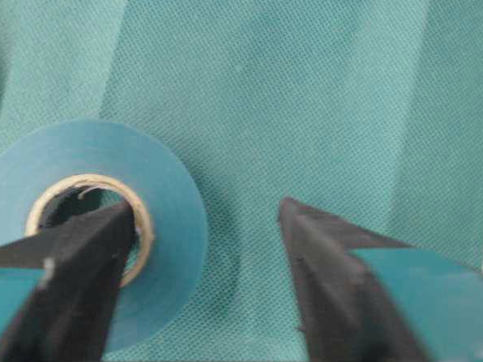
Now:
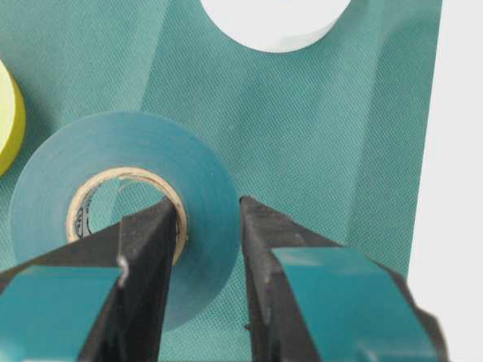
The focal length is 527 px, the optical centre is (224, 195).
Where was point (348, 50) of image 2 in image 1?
out of view
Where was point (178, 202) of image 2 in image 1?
moved
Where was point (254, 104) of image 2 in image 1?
[271, 38]
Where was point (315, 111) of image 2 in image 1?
[353, 47]
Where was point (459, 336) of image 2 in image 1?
out of view
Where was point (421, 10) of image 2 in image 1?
out of view
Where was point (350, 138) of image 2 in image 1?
[399, 82]
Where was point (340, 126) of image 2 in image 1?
[386, 67]
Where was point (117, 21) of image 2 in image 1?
out of view
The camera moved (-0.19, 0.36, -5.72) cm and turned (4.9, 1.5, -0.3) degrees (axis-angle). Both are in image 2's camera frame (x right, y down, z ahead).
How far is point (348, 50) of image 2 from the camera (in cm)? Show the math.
Match in image 1: out of view, so can't triangulate
Depth by eye ~ 26.2 cm
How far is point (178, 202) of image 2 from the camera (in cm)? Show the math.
Match in image 1: it moved, so can't triangulate
Depth by eye ~ 16.4 cm
